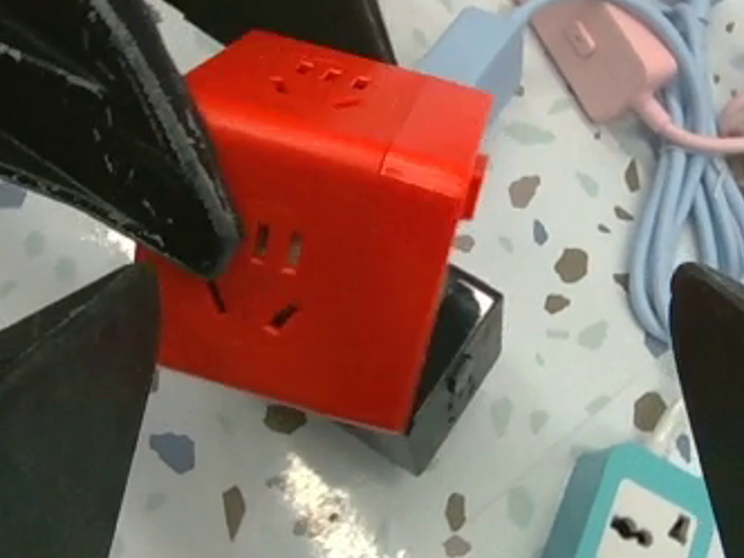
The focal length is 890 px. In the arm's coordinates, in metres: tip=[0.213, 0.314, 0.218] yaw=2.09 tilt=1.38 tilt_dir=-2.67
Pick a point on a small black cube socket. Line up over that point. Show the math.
Small black cube socket: pixel (465, 346)
Spot straight below the gripper: (394, 313)
Offset right in the image ≈ 0.049 m
Offset up in the image ≈ 0.034 m, ignoring height (the point only appears below the landing spot because of the viewpoint)
Image right, in the arm's axes = (cos(yaw), sin(yaw)) = (cos(2.09), sin(2.09)) = (-0.496, 0.868)
Image up, in the arm's axes = (-sin(yaw), cos(yaw)) = (-0.868, -0.496)
Move = offset right * image right + offset up * image up = 0.049 * (-0.496, 0.868) + 0.034 * (-0.868, -0.496) = (-0.054, 0.026) m
New position = tip + move = (0.213, 0.314) + (-0.054, 0.026) = (0.159, 0.340) m
Length of the move = sqrt((-0.054)^2 + 0.026^2) = 0.060 m
Lined up to begin with (within 0.02 m)? 0.060 >= 0.02, so no
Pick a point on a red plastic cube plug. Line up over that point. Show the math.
Red plastic cube plug: pixel (350, 164)
Spot straight below the gripper: (394, 313)
Offset right in the image ≈ -0.011 m
Offset up in the image ≈ 0.020 m
Image right, in the arm's axes = (cos(yaw), sin(yaw)) = (cos(2.09), sin(2.09)) = (-0.496, 0.868)
Image up, in the arm's axes = (-sin(yaw), cos(yaw)) = (-0.868, -0.496)
Move = offset right * image right + offset up * image up = -0.011 * (-0.496, 0.868) + 0.020 * (-0.868, -0.496) = (-0.012, -0.019) m
New position = tip + move = (0.213, 0.314) + (-0.012, -0.019) = (0.201, 0.295) m
Length of the move = sqrt((-0.012)^2 + (-0.019)^2) = 0.022 m
Lined up to begin with (within 0.02 m)? 0.022 >= 0.02, so no
